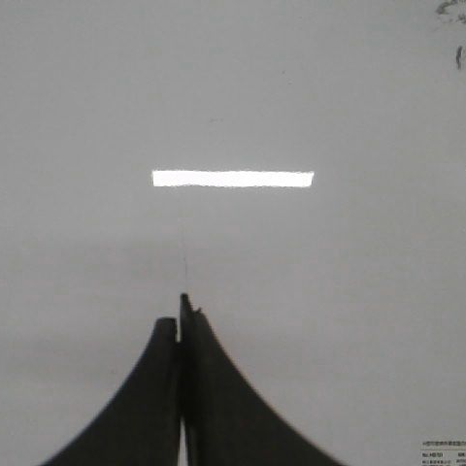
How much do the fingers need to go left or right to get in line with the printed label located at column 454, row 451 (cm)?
Right 16.3 centimetres
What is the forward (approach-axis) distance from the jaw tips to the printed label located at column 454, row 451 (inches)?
4.9 inches
